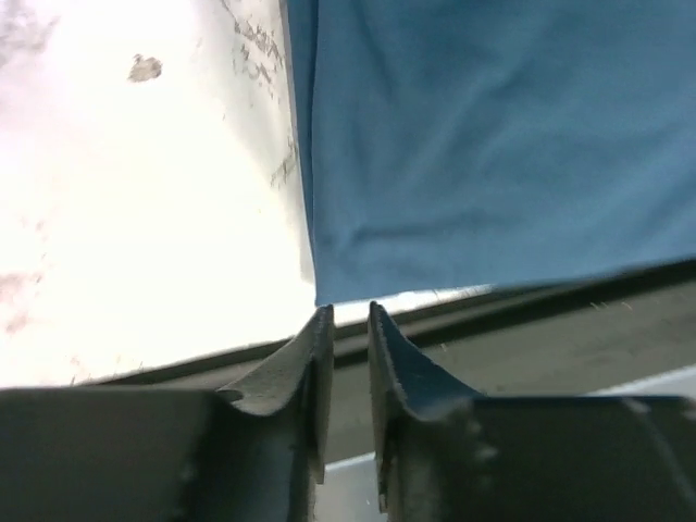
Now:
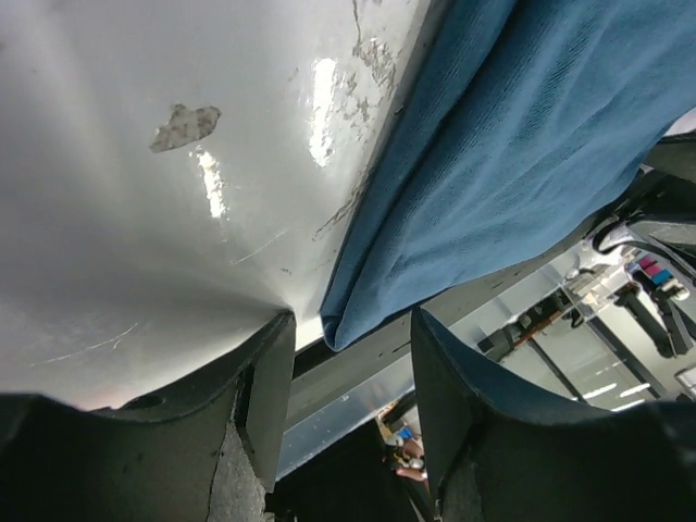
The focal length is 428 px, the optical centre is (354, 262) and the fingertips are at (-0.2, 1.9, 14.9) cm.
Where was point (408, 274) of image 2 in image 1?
[379, 250]
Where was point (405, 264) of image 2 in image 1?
[366, 235]
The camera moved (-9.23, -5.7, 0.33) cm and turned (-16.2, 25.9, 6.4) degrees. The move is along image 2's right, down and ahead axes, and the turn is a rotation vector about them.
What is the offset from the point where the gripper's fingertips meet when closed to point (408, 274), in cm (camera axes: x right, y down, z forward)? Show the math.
Match in image 1: (379, 250)
Lens distortion: small
Without the rotation = (379, 250) rotated by (16.2, -25.9, -6.4) degrees = (162, 125)
Parallax in x = 162 − 408 = -246 px
Pixels from centre = 162 − 354 = -192 px
Depth = (focal length × move right − pixels from centre × move ahead) / parallax = (428 × (-9.23) − (-192) × 0.33) / (-246) = (-3950.44 − (-63.36)) / (-246) = -3887.08 / (-246) = 15.8 cm
Right of the camera = (x − centre x) × depth / focal length = (408 − 354) × 15.8 / 428 = 2.0 cm
Down from the camera = (y − centre y) × depth / focal length = (274 − 262) × 15.8 / 428 = 0.4 cm
From the fingertips = (right, down, depth) − fingertips = (2.0, 0.4, 15.8) − (-0.2, 1.9, 14.9) = (2.2, -1.5, 0.9) cm
Would closing now pinch that exact spot? no
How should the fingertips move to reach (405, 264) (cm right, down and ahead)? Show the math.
Match in image 1: (366, 235)
Lens distortion: small
Without the rotation = (366, 235) rotated by (16.2, -25.9, -6.4) degrees = (142, 107)
Parallax in x = 142 − 405 = -263 px
Pixels from centre = 142 − 354 = -212 px
Depth = (focal length × move right − pixels from centre × move ahead) / parallax = (428 × (-9.23) − (-212) × 0.33) / (-263) = (-3950.44 − (-69.96)) / (-263) = -3880.48 / (-263) = 14.8 cm
Right of the camera = (x − centre x) × depth / focal length = (405 − 354) × 14.8 / 428 = 1.8 cm
Down from the camera = (y − centre y) × depth / focal length = (264 − 262) × 14.8 / 428 = 0.1 cm
From the fingertips = (right, down, depth) − fingertips = (1.8, 0.1, 14.8) − (-0.2, 1.9, 14.9) = (2.0, -1.8, -0.1) cm
Would closing now pinch that exact spot? maybe
